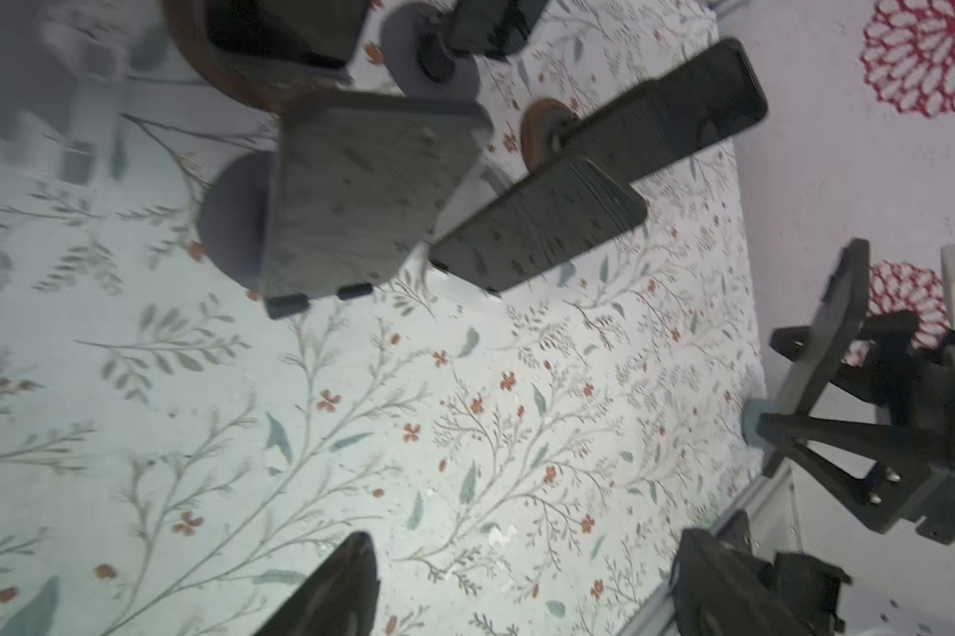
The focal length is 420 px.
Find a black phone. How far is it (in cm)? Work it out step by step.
Location: (675, 114)
Edge pixels: (644, 81), (685, 157)
Span in pixels = sqrt((685 - 644)^2 + (157 - 81)^2) = 86 px
True span ≈ 6.7 cm
Distance from the camera = focal length * true span / span in pixels = 420 * 6.7 / 86 = 32.7 cm
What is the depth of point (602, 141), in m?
0.354
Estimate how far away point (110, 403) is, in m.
0.206
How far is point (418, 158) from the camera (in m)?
0.151
